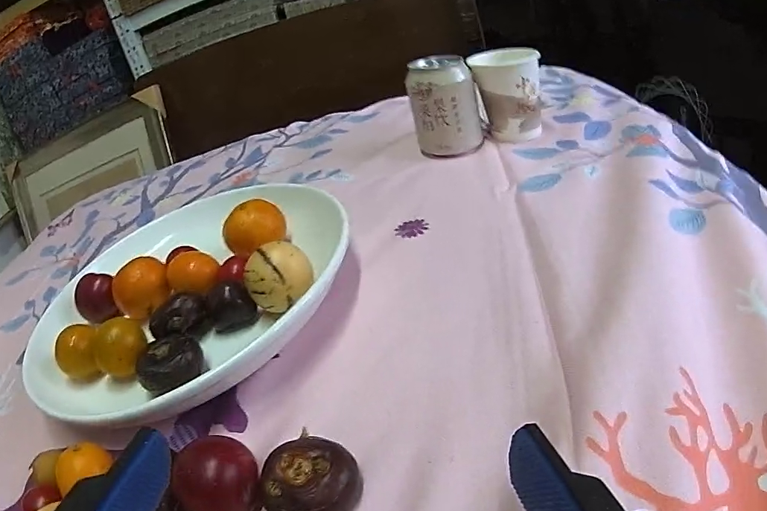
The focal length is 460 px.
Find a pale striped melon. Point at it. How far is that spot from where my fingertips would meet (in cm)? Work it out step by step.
Where the fingertips would meet: at (344, 432), depth ≈ 12.9 cm
Pale striped melon: at (277, 267), depth ≈ 25.2 cm
Ahead = object depth - fingertip depth = 25.2 - 12.9 = 12.3 cm
Right of the fingertips ≈ -3.6 cm
Down from the fingertips ≈ -5.8 cm
Total distance = √(ahead² + right² + down²) = √(12.3² + (-3.6)² + (-5.8)²) = 14.1 cm
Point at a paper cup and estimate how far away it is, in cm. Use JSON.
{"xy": [510, 92], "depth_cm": 37.1}
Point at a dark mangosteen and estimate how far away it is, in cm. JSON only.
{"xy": [313, 479], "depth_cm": 17.2}
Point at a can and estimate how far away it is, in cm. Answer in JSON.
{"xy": [441, 105], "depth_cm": 38.0}
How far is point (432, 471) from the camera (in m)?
0.180
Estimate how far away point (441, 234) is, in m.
0.315
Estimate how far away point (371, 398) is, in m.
0.221
